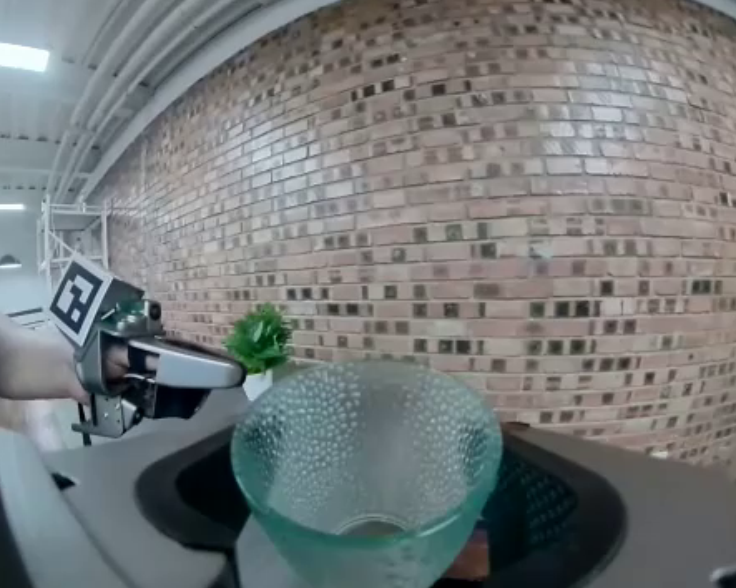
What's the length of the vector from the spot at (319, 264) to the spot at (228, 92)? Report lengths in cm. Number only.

108.0

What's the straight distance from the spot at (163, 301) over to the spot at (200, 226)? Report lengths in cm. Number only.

65.4

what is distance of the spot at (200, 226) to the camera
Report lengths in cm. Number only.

113.5

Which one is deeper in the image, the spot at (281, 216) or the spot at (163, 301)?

spot at (163, 301)

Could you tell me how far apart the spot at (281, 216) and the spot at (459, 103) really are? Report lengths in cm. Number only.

75.2

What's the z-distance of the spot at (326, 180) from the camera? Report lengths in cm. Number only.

85.3

